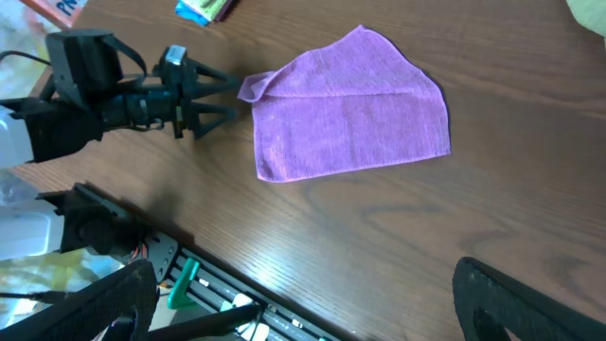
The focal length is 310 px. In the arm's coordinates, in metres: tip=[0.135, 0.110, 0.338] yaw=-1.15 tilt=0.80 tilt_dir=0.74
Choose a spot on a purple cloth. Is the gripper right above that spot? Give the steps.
Purple cloth: at (350, 115)
Going straight down, the gripper lands at: (382, 273)
Gap right in the image ≈ -0.030 m
Gap up in the image ≈ 0.236 m
Image right, in the arm's axes = (cos(yaw), sin(yaw)) = (cos(-1.15), sin(-1.15)) = (0.408, -0.913)
Image up, in the arm's axes = (-sin(yaw), cos(yaw)) = (0.913, 0.408)
Move = gap right × image right + gap up × image up = -0.030 × (0.408, -0.913) + 0.236 × (0.913, 0.408) = (0.203, 0.124) m
Goal = tip + move = (0.135, 0.110) + (0.203, 0.124) = (0.338, 0.234) m
Length of the move = √(0.203² + 0.124²) = 0.238 m
Lined up (within 0.02 m)? 0.238 ≥ 0.02, so no
